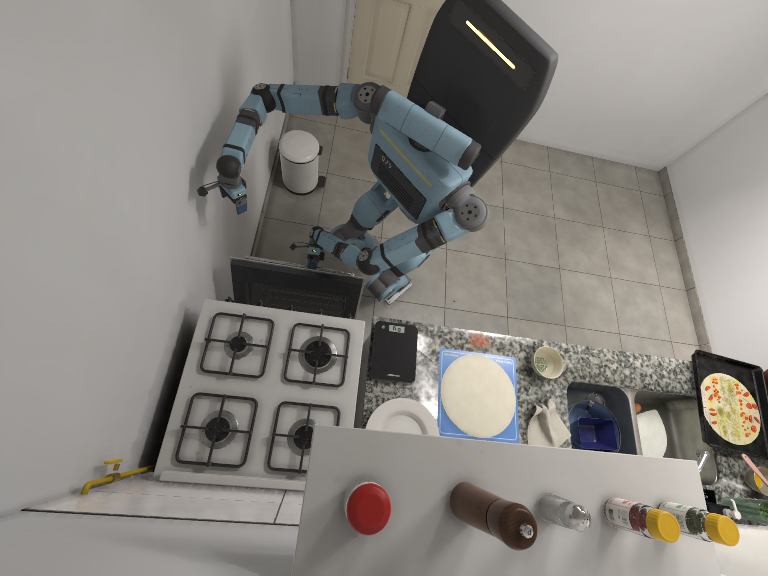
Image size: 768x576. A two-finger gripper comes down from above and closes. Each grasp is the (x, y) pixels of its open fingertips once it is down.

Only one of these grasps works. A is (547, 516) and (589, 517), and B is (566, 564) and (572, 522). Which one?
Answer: A

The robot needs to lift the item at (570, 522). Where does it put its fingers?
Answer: [[566, 535], [570, 494]]

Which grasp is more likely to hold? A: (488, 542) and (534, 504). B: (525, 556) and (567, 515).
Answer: A

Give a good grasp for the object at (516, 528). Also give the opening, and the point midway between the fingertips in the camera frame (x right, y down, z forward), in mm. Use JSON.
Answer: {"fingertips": [[503, 555], [518, 492]], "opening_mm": 69, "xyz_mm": [151, 279, 432]}

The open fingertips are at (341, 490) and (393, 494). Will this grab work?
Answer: Yes

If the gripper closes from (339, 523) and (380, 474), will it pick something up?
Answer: Yes

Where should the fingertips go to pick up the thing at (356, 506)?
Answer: [[343, 528], [388, 483]]

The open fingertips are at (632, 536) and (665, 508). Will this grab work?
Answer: Yes

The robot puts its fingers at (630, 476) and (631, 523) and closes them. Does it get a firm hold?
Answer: No

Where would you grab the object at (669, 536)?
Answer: [[647, 497], [648, 545]]

